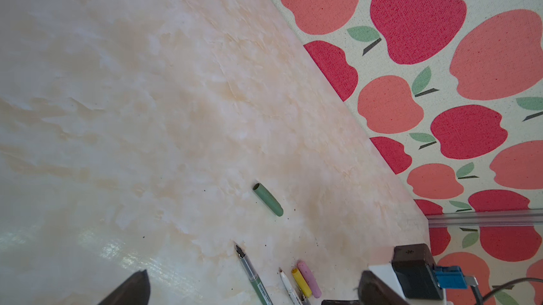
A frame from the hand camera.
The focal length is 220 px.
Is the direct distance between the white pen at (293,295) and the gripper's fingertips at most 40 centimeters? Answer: Yes
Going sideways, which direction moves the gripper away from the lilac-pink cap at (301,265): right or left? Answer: left
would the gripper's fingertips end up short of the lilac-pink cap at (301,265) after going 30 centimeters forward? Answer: No
